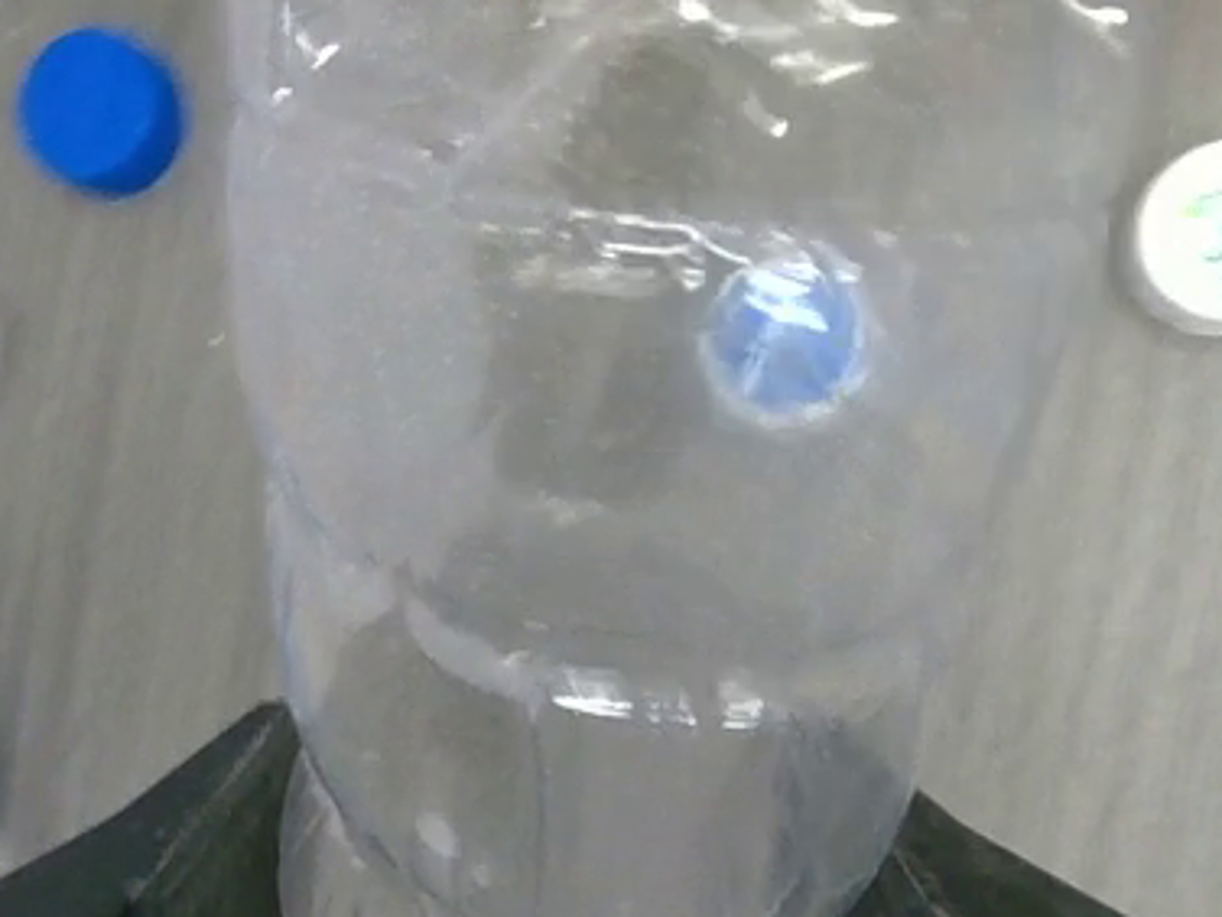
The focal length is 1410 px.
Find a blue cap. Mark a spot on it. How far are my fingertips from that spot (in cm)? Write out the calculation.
Where the fingertips would meet: at (531, 733), depth ≈ 14.9 cm
Blue cap: at (99, 99), depth ≈ 26.4 cm
Forward = object depth − fingertip depth = 26.4 − 14.9 = 11.5 cm
Right of the fingertips ≈ -8.4 cm
Down from the fingertips ≈ -10.5 cm
Total distance = √(forward² + right² + down²) = √(11.5² + (-8.4)² + (-10.5)²) = 17.7 cm
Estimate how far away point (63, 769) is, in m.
0.277
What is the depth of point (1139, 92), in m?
0.236
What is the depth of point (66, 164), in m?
0.266
